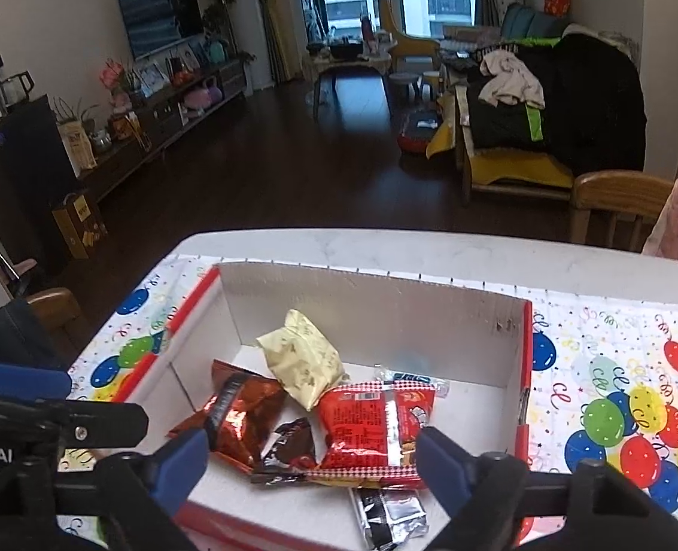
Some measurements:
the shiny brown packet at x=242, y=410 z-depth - 34.3 centimeters.
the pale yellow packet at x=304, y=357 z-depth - 36.1 centimeters.
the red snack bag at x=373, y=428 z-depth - 31.2 centimeters.
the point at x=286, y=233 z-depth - 64.2 centimeters.
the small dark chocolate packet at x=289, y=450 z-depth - 31.5 centimeters.
